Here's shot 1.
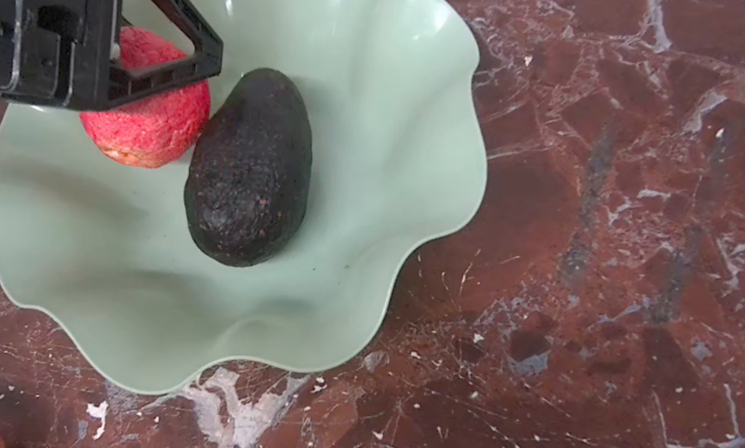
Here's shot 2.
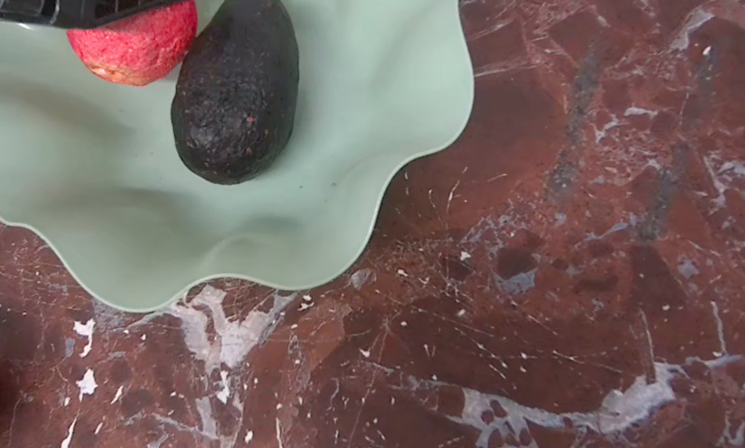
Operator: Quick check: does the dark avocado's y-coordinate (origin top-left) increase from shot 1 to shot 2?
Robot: no
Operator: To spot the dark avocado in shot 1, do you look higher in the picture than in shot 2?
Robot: no
